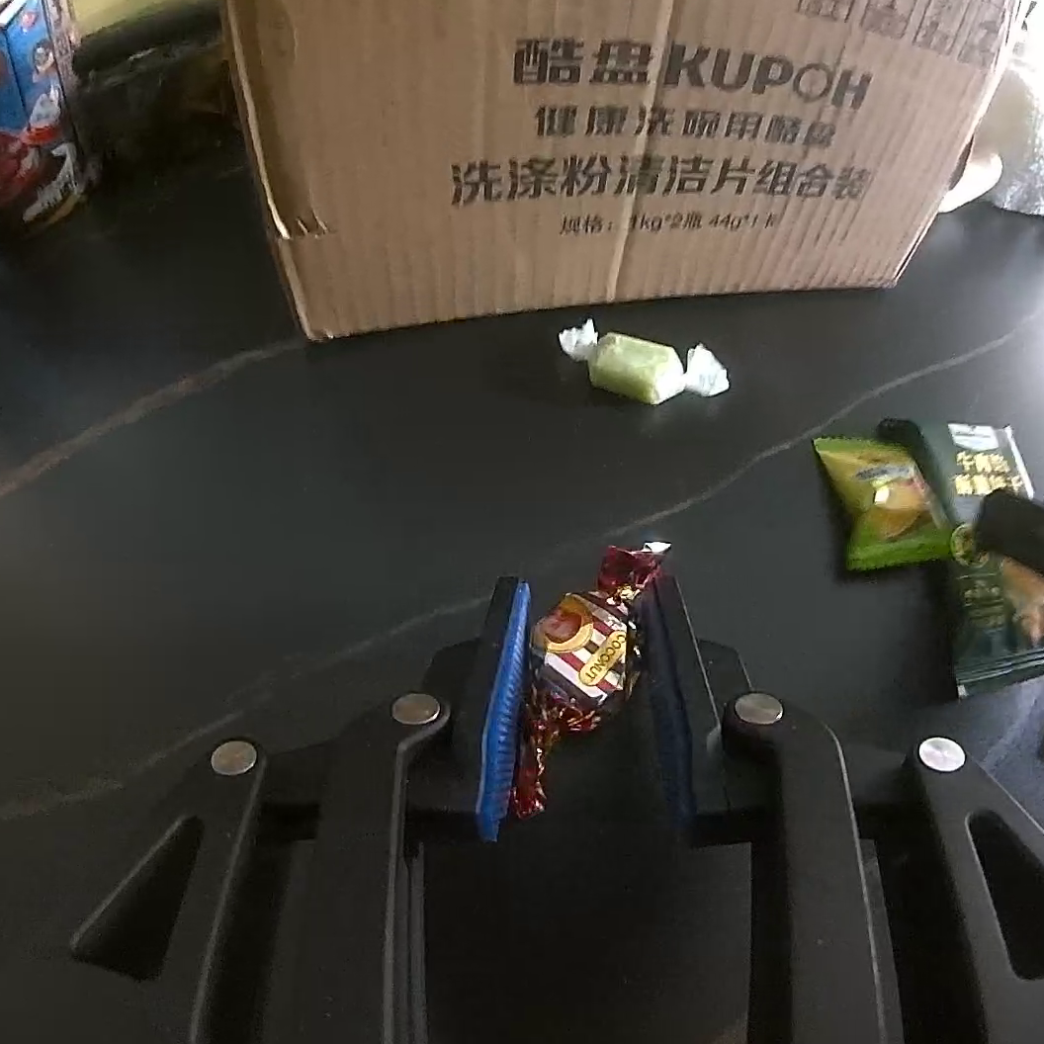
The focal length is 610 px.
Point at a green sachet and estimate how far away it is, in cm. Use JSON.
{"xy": [897, 526], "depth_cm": 15.0}
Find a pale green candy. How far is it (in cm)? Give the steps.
Pixel: (639, 370)
Opposite edges: (591, 356), (685, 382)
Apparent size = √((685 - 591)² + (382 - 356)²) = 98 px
Physical size ≈ 2.9 cm
Distance = focal length × physical size / apparent size = 610 × 2.9 / 98 = 18.1 cm
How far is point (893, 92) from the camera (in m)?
0.145
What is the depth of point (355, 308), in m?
0.174
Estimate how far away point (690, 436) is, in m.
0.175
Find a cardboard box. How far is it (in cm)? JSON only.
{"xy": [540, 61], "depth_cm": 12.3}
